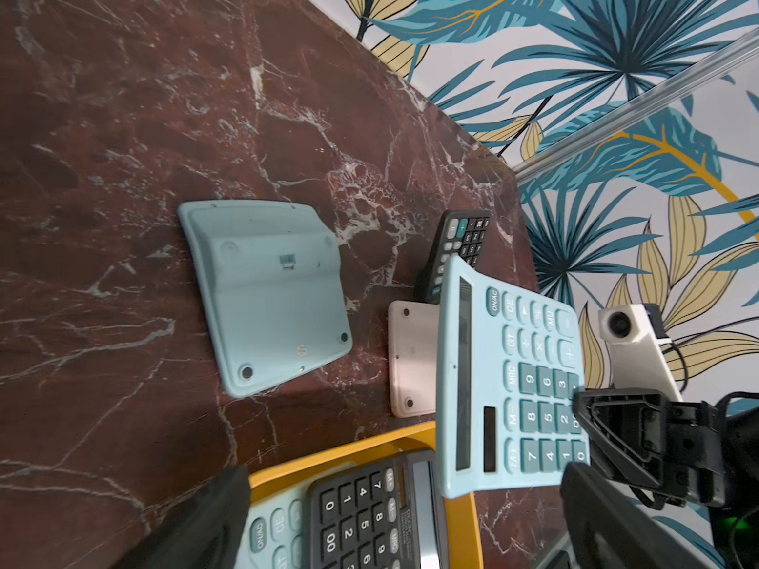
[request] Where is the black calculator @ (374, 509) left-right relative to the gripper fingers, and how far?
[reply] Probably 24 mm to the left.
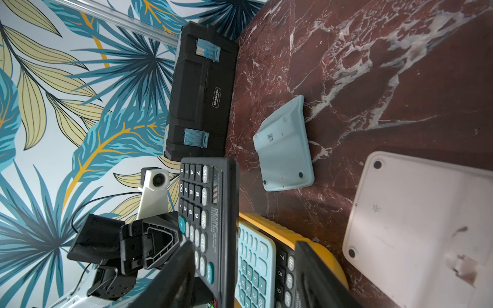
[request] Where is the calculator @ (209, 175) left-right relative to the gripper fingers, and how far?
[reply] Probably 34 mm to the left.
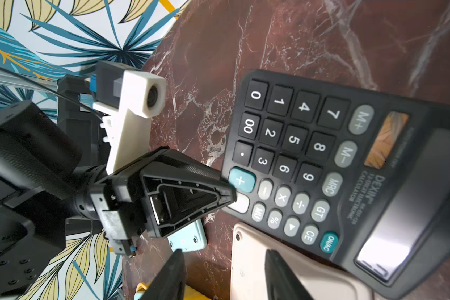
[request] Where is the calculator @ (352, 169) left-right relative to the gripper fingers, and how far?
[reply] Probably 83 mm to the right.
